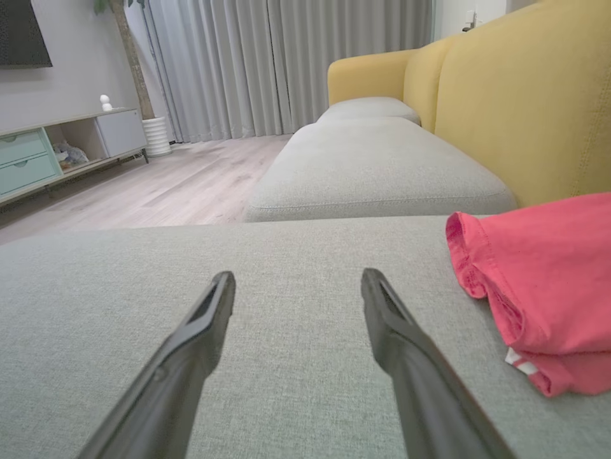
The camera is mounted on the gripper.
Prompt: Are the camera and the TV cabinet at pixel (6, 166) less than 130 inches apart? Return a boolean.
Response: True

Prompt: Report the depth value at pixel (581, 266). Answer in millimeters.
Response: Depth: 212 millimeters.

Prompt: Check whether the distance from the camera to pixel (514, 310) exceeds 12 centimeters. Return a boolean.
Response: True

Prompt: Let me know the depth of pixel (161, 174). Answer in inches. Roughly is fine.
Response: 96 inches or so.

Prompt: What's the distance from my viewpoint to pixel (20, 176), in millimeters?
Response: About 1780 millimeters.

